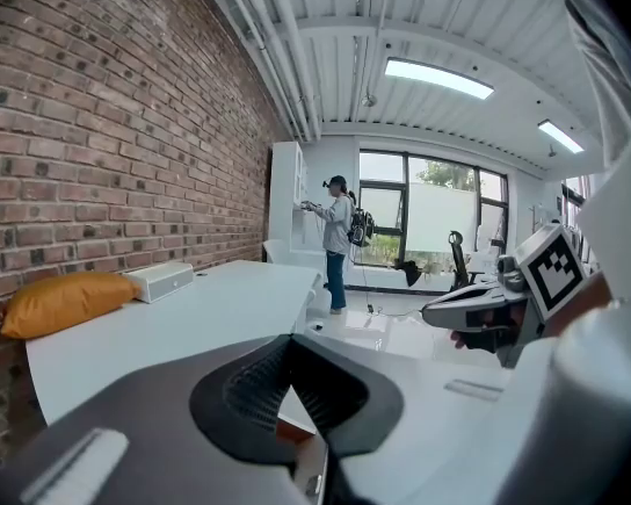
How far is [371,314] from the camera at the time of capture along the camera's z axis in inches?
87.18

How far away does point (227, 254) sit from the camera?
1130mm

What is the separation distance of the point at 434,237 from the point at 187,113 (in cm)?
396.6

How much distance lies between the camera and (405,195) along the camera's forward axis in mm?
3107

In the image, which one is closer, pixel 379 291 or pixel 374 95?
pixel 374 95

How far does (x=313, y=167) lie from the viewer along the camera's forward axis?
2859 millimetres

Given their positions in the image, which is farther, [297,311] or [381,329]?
[381,329]

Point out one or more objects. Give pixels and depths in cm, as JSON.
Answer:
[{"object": "white box", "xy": [159, 282], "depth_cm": 42.3}, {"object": "desk", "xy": [190, 326], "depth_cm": 33.8}]

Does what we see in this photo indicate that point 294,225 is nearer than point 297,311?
No

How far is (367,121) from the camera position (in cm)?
259.1

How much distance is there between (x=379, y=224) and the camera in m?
3.24

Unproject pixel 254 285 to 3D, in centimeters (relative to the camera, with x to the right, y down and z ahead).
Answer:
(-26.1, 14.3, 71.6)

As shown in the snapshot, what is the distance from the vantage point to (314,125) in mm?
2199

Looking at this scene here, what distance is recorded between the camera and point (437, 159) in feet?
9.89

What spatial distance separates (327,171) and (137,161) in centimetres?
282.4

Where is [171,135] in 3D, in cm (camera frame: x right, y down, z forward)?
(-61.1, -52.0, 51.4)

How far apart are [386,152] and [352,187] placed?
1.12m

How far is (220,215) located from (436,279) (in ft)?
11.64
